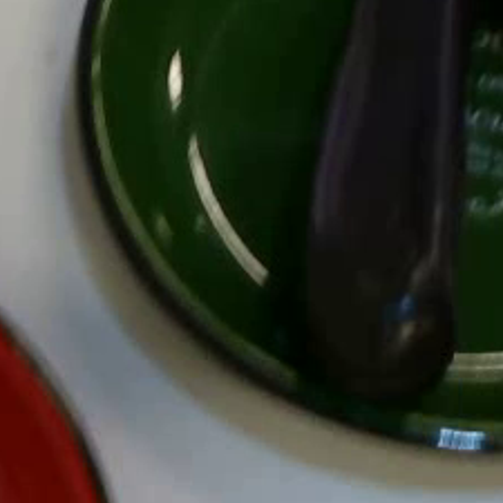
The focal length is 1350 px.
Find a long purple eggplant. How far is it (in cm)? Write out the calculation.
Location: (392, 153)
Opposite edges: (333, 95), (464, 107)
Size in pixels = √((464 - 333)² + (107 - 95)²) = 132 px
True size ≈ 3.6 cm
Depth = focal length · true size / size in pixels = 1350 · 3.6 / 132 = 36.8 cm
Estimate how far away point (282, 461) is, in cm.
37.6
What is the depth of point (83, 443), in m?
0.35
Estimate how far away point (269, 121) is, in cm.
41.1
